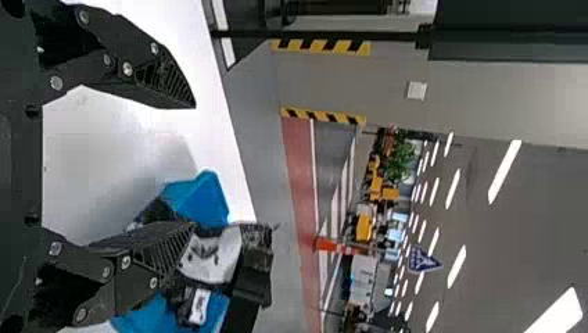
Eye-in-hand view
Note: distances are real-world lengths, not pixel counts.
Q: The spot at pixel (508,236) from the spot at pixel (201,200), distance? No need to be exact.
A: 15 feet
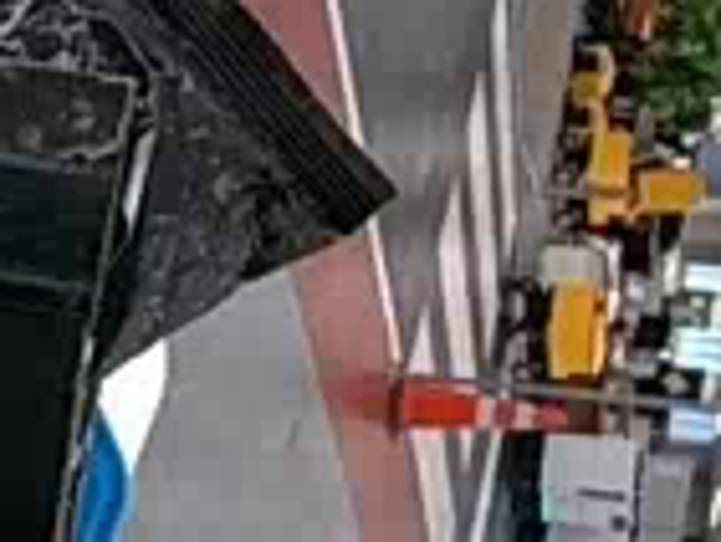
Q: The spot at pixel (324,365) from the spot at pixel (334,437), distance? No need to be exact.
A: 1 foot
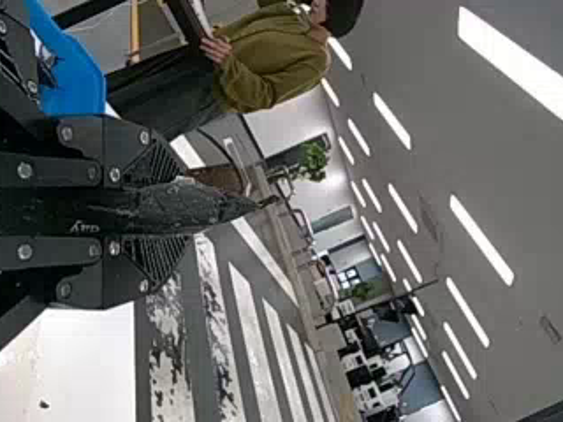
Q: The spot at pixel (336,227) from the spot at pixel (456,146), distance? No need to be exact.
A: 14 feet
